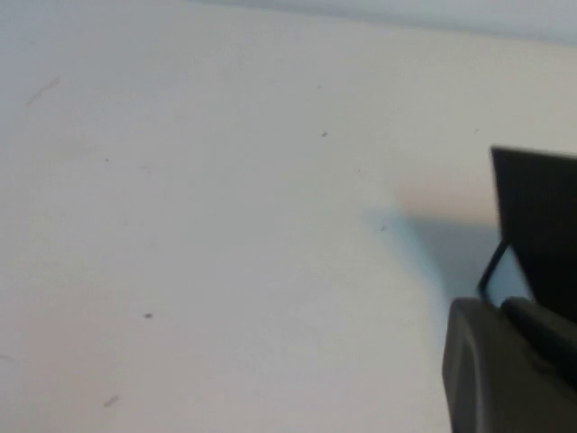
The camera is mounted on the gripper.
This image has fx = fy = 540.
Q1. Is point (477,409) set back farther from the camera than point (193,66)?
A1. no

Q2. Is the camera more than 20 centimetres away from point (27,142)?
A2. yes

Q3. Measured from the camera, is point (576,121) farther than point (160,348)?
A3. yes

Q4. Okay, point (79,36) versus point (505,58): which one's closer to the camera?
A4. point (79,36)

Q5. How long would a straight line from point (27,142) to point (576,121) be in cm?
A5. 50.6 centimetres

Q6. I want to know how far point (477,409) is from point (505,58). Report lengths in cm.
A6. 68.8 centimetres

Q7. Kindly provide the distance between point (193,66) and point (160,348). Report lengths in cm.
A7. 35.4 centimetres

